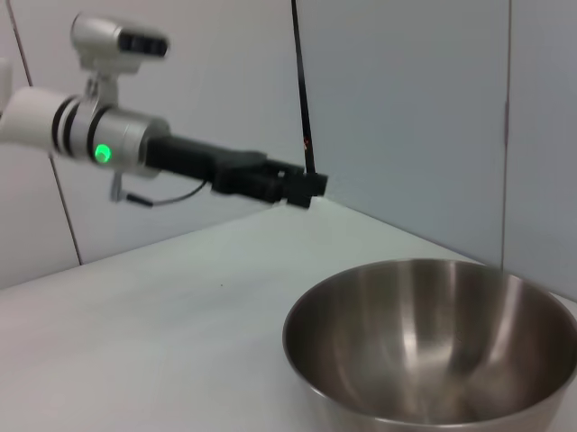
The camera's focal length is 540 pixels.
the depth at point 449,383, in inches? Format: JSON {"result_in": 19.0}
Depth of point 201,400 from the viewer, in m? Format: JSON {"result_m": 0.503}
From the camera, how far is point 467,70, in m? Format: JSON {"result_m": 0.615}
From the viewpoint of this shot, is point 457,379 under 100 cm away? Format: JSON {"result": true}
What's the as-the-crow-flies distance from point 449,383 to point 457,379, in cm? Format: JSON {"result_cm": 0.8}
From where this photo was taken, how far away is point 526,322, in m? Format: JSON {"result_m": 0.456}
